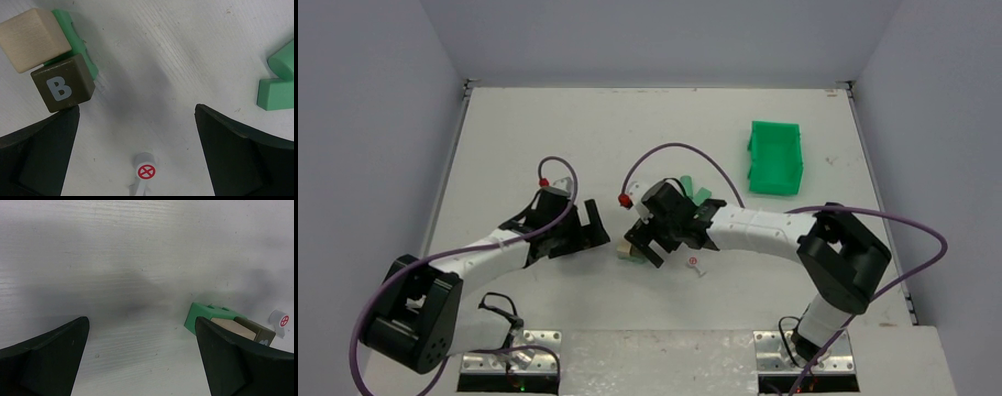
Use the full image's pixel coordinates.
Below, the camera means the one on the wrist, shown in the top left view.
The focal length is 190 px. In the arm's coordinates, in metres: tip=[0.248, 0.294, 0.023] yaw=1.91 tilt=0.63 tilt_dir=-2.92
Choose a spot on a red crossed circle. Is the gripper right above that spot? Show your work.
Red crossed circle: at (146, 172)
Going straight down, the gripper lands at: (135, 89)
Offset right in the image: about 0.010 m
Offset up in the image: about -0.084 m
Image right, in the arm's axes = (cos(yaw), sin(yaw)) = (cos(1.91), sin(1.91)) = (-0.333, 0.943)
Image up, in the arm's axes = (-sin(yaw), cos(yaw)) = (-0.943, -0.333)
Move = offset right * image right + offset up * image up = 0.010 * (-0.333, 0.943) + (-0.084) * (-0.943, -0.333) = (0.076, 0.037) m
New position = tip + move = (0.248, 0.294) + (0.076, 0.037) = (0.324, 0.331) m
Distance to move = sqrt(0.076^2 + 0.037^2) = 0.085 m
Lined up (within 0.02 m)? 0.085 >= 0.02, so no
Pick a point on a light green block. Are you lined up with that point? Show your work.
Light green block: at (79, 51)
Going straight down, the gripper lands at: (135, 89)
Offset right in the image: about -0.045 m
Offset up in the image: about 0.039 m
Image right, in the arm's axes = (cos(yaw), sin(yaw)) = (cos(1.91), sin(1.91)) = (-0.333, 0.943)
Image up, in the arm's axes = (-sin(yaw), cos(yaw)) = (-0.943, -0.333)
Move = offset right * image right + offset up * image up = -0.045 * (-0.333, 0.943) + 0.039 * (-0.943, -0.333) = (-0.022, -0.055) m
New position = tip + move = (0.248, 0.294) + (-0.022, -0.055) = (0.226, 0.239) m
Distance to move = sqrt((-0.022)^2 + (-0.055)^2) = 0.059 m
Lined up (within 0.02 m)? 0.059 >= 0.02, so no
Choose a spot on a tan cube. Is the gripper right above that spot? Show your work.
Tan cube: at (31, 38)
Going straight down, the gripper lands at: (135, 89)
Offset right in the image: about -0.065 m
Offset up in the image: about 0.050 m
Image right, in the arm's axes = (cos(yaw), sin(yaw)) = (cos(1.91), sin(1.91)) = (-0.333, 0.943)
Image up, in the arm's axes = (-sin(yaw), cos(yaw)) = (-0.943, -0.333)
Move = offset right * image right + offset up * image up = -0.065 * (-0.333, 0.943) + 0.050 * (-0.943, -0.333) = (-0.026, -0.078) m
New position = tip + move = (0.248, 0.294) + (-0.026, -0.078) = (0.222, 0.216) m
Distance to move = sqrt((-0.026)^2 + (-0.078)^2) = 0.082 m
Lined up (within 0.02 m)? 0.082 >= 0.02, so no
